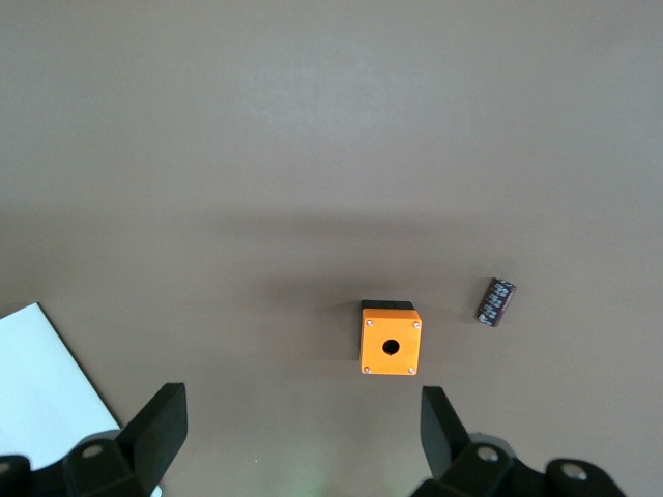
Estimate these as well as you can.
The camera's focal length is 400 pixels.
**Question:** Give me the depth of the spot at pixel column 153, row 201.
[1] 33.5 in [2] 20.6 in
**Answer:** 2

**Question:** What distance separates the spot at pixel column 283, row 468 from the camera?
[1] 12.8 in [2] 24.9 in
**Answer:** 2

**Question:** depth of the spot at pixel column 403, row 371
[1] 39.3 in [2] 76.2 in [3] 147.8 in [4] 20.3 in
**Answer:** 4

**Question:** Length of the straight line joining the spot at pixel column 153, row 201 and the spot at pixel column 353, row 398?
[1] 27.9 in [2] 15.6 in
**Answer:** 2

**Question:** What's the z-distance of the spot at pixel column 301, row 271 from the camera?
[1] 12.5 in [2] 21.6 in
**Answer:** 2

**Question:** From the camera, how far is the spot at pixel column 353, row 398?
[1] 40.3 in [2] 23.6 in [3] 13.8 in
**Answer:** 2

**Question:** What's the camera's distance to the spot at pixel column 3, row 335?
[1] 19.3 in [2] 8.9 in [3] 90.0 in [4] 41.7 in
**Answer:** 1

